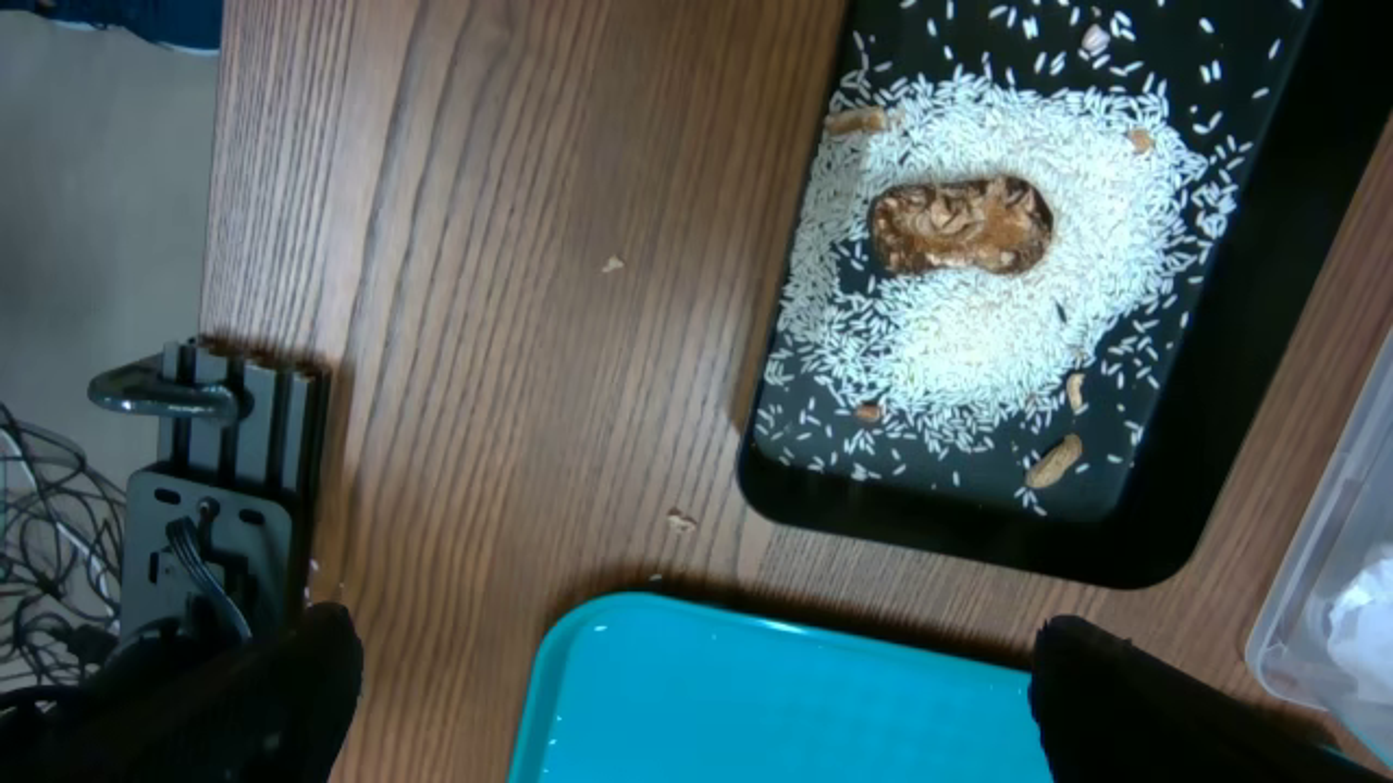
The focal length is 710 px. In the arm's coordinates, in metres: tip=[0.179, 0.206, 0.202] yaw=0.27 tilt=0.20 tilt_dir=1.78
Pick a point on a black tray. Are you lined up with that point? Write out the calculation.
Black tray: at (1115, 540)
Where the gripper would land: (691, 345)
Offset right in the picture ≈ 0.186 m
Offset up in the picture ≈ -0.082 m
Picture right, in the arm's axes = (cos(yaw), sin(yaw)) = (cos(0.27), sin(0.27)) = (0.964, 0.267)
Picture up, in the arm's axes = (-sin(yaw), cos(yaw)) = (-0.267, 0.964)
Move = offset right · picture right + offset up · picture up = 0.186 · (0.964, 0.267) + (-0.082) · (-0.267, 0.964) = (0.201, -0.029) m
New position = tip + move = (0.179, 0.206) + (0.201, -0.029) = (0.380, 0.177) m
Distance to move = √(0.201² + (-0.029)²) = 0.203 m
Lined up (within 0.02 m)? 0.203 ≥ 0.02, so no
